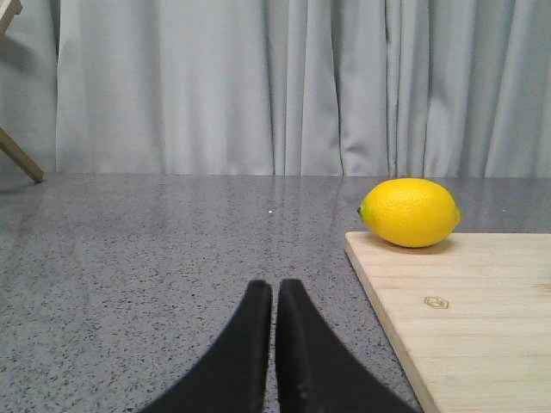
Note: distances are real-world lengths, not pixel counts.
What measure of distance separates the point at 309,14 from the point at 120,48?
0.305 metres

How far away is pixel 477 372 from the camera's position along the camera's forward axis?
0.238m

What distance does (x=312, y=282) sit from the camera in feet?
1.226

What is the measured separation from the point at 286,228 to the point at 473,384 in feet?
0.958

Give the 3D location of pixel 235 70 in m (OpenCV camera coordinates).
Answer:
(-0.067, -0.195, 0.699)

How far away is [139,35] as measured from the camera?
2.232 ft

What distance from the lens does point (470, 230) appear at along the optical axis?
1.679 ft

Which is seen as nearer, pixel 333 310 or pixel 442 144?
pixel 333 310

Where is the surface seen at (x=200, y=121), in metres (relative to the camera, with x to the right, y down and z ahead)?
(-0.130, -0.116, 0.730)

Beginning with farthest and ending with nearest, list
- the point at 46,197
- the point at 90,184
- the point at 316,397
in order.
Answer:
the point at 90,184
the point at 46,197
the point at 316,397

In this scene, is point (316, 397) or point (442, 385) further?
point (442, 385)

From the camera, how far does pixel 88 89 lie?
689 millimetres

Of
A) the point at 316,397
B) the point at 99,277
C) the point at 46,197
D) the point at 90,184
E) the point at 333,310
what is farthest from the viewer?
the point at 90,184

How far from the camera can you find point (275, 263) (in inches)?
16.07

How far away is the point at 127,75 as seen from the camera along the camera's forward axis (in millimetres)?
693

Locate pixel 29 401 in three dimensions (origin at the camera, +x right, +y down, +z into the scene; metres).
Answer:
(-0.136, 0.117, 0.236)

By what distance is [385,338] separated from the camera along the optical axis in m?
0.297

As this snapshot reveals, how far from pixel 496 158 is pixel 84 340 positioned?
2.363ft

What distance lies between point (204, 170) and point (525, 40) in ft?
1.896

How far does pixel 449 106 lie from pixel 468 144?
0.086m

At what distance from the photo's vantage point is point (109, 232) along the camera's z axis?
47.6 centimetres

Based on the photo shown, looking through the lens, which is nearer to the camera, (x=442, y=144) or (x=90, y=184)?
(x=90, y=184)

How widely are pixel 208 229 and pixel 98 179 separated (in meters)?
0.304
